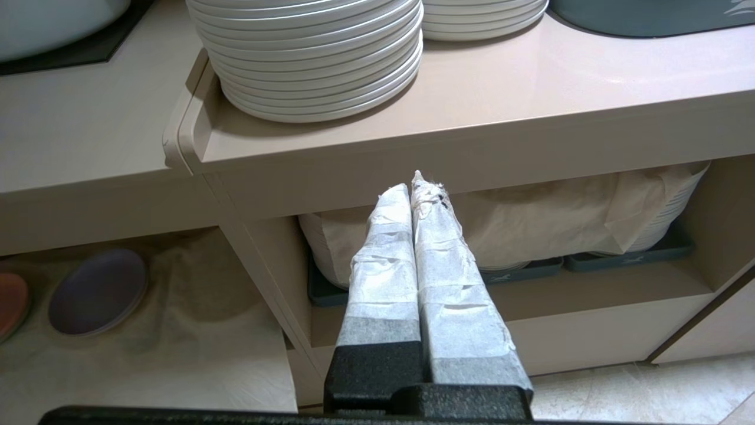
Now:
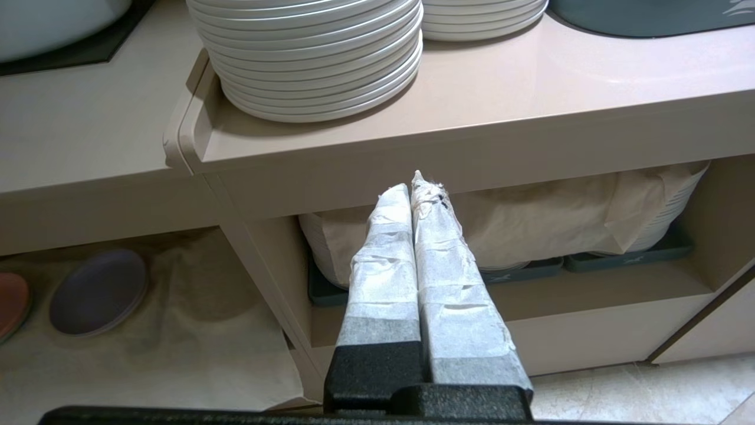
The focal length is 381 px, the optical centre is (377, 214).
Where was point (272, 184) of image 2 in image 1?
[272, 184]
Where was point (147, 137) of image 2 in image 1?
[147, 137]
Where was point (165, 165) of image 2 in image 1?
[164, 165]
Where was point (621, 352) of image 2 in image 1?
[621, 352]
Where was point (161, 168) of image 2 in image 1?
[160, 168]
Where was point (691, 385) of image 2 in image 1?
[690, 385]
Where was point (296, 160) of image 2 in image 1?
[296, 160]
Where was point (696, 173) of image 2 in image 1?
[696, 174]
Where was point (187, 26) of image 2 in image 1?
[187, 25]
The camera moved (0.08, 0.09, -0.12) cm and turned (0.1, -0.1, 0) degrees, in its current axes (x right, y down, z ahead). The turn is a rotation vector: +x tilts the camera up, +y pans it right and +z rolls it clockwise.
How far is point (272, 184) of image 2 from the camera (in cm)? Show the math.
Match in image 1: (272, 184)
Lens distortion: small
Without the rotation = (272, 184) rotated by (-0.1, 0.1, 0) degrees = (273, 185)
Disparity in x = 273 - 272 = 1 px, too small to triangulate
Depth by eye ≈ 41.6 cm
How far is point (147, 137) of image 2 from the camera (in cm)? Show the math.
Match in image 1: (147, 137)
Lens distortion: small
Without the rotation = (147, 137) rotated by (-0.1, 0.1, 0) degrees = (148, 138)
Disparity in x = 148 - 147 = 1 px, too small to triangulate
Depth by eye ≈ 41.6 cm
